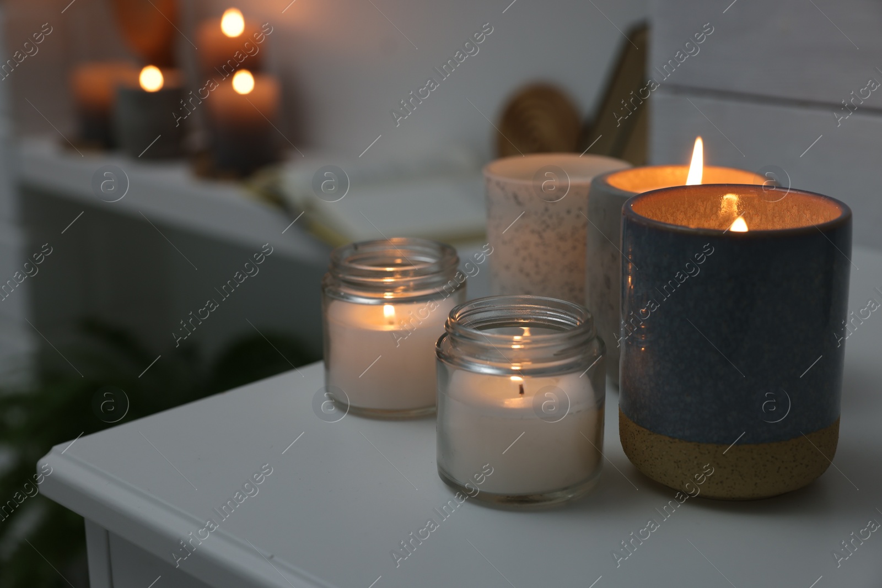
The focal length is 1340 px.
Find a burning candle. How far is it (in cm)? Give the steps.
Location: (733, 336)
Opposite edges: (727, 497), (738, 185)
Size in pixels = √((738 − 727)² + (497 − 185)²) = 312 px
Real size ≈ 11.0 cm
Depth = focal length × real size / size in pixels = 1340 × 11.0 / 312 = 47.2 cm
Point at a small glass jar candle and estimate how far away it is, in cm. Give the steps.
Location: (520, 401)
Opposite edges: (519, 295), (522, 505)
Size in pixels = √((522 − 519)² + (505 − 295)²) = 210 px
Real size ≈ 7.6 cm
Depth = focal length × real size / size in pixels = 1340 × 7.6 / 210 = 48.5 cm
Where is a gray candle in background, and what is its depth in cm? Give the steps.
Location: (611, 238)
Opposite edges: (608, 376), (664, 166)
Size in pixels = √((664 − 608)² + (376 − 166)²) = 217 px
Real size ≈ 8.8 cm
Depth = focal length × real size / size in pixels = 1340 × 8.8 / 217 = 54.3 cm
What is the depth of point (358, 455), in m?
0.520
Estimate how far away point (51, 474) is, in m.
0.518
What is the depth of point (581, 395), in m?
0.487
